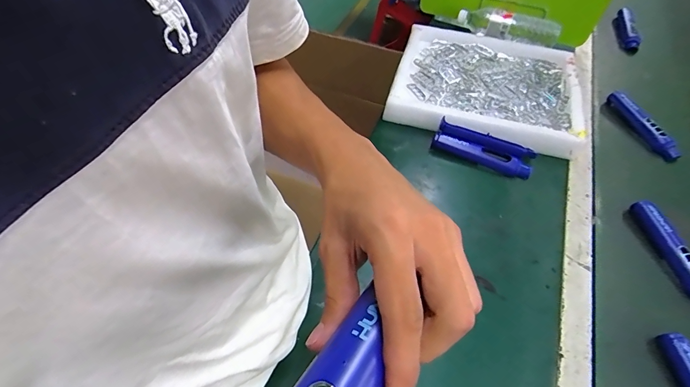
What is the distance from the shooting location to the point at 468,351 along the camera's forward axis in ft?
1.46

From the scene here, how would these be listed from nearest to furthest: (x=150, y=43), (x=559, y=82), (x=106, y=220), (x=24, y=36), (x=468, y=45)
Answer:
1. (x=24, y=36)
2. (x=150, y=43)
3. (x=106, y=220)
4. (x=559, y=82)
5. (x=468, y=45)

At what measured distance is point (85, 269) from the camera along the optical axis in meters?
0.18

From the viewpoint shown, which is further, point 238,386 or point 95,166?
point 238,386

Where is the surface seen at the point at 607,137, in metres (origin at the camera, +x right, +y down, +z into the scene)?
(0.557, -0.119, 0.758)

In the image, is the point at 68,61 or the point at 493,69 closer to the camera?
the point at 68,61

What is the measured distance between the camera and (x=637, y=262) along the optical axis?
1.950 ft

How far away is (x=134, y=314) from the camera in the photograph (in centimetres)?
21.1

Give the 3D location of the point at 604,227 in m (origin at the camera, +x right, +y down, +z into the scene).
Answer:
(0.472, 0.062, 0.650)

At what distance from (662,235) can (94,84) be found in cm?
72.7

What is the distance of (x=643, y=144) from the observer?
28.09 inches

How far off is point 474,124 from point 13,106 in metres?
0.64

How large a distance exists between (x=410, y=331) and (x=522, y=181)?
1.764 ft

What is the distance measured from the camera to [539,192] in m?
0.61

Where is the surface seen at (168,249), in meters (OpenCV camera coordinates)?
(-0.102, 0.032, 0.207)

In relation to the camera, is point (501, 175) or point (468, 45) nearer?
point (501, 175)

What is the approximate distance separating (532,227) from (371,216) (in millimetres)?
482

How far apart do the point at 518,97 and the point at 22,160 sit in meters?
0.75

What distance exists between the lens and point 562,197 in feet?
1.98

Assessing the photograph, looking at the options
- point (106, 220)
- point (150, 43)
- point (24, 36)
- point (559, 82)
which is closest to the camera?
point (24, 36)

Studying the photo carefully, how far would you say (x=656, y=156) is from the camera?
69.9cm

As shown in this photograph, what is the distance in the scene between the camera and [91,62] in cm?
14.0

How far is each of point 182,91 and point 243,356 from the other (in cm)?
21.7
